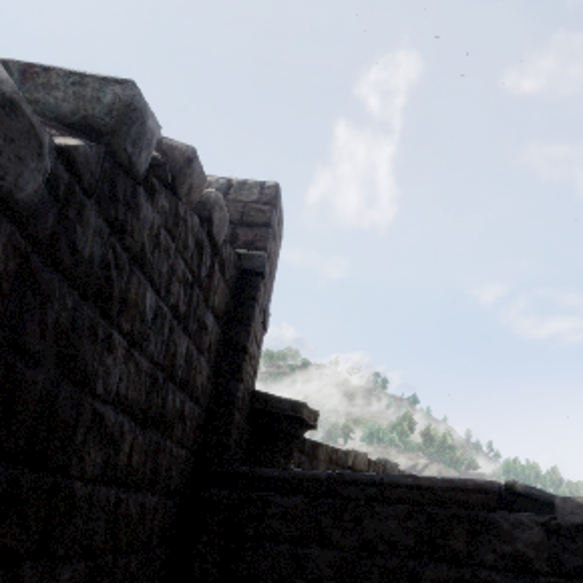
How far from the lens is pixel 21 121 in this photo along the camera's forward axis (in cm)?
282

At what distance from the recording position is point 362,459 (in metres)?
13.6

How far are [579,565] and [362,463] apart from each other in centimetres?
861

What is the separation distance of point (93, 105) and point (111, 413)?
6.52 ft

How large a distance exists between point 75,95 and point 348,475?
4.37m

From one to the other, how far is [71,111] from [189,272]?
88.9 inches

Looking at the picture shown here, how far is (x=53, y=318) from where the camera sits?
3.46 meters

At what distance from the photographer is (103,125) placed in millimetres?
3852

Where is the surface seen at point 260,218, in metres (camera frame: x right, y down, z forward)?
(-0.37, -0.93, 8.39)

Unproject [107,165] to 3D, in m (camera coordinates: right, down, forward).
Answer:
(-1.05, -0.72, 3.89)

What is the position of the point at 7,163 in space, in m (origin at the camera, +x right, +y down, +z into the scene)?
(-1.15, -0.52, 2.78)

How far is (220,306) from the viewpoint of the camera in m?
7.33

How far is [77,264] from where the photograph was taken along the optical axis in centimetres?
367

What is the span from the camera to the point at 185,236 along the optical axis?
5650 millimetres

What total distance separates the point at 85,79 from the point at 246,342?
4388mm

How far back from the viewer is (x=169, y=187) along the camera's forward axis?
5.18 meters

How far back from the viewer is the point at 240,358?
7.75 metres
